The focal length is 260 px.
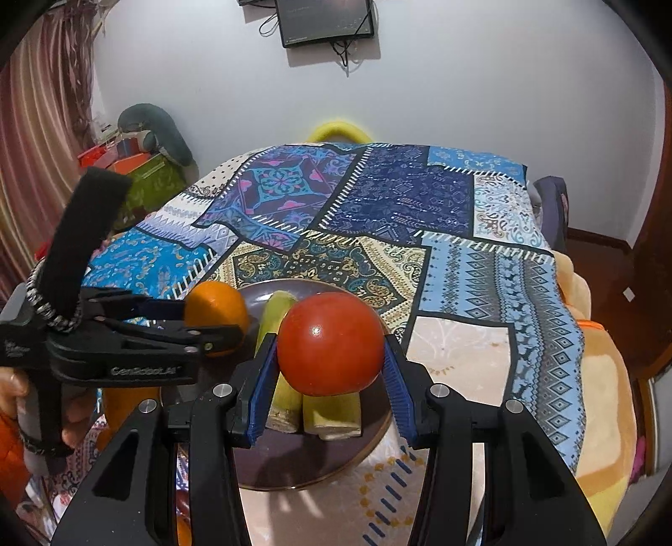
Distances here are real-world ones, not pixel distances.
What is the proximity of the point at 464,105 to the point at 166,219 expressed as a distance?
118.7 centimetres

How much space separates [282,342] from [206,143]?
5.007 feet

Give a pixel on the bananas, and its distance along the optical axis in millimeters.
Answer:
[331,412], 135 millimeters

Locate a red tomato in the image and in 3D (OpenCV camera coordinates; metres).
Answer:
(331, 342), at (0.001, 0.024, 0.095)

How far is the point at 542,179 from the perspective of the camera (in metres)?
0.866

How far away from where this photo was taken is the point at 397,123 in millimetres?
994

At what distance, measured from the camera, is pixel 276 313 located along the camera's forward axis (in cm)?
20.1

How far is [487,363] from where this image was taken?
0.558ft

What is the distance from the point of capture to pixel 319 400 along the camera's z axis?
14.3 centimetres

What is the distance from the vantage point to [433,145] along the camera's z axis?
3.342 ft

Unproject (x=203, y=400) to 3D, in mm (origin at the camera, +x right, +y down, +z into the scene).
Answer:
(-40, 39, 69)

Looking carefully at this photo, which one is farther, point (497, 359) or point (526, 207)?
point (526, 207)

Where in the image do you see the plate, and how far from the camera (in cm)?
(297, 462), 13.4 cm

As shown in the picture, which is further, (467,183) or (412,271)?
(467,183)

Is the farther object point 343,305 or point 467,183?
point 467,183

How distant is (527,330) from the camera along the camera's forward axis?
0.179m

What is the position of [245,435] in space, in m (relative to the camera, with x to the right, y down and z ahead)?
(-0.024, 0.045, 0.062)

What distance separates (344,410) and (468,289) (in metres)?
0.182

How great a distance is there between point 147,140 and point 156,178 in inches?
9.44

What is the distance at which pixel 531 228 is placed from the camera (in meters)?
0.268
